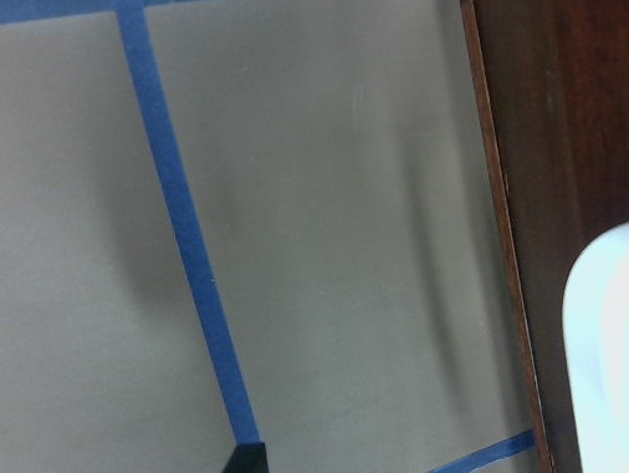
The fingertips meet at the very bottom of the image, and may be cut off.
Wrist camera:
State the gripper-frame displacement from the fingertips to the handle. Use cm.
3.6 cm to the right; 3.3 cm up; 2.7 cm back.
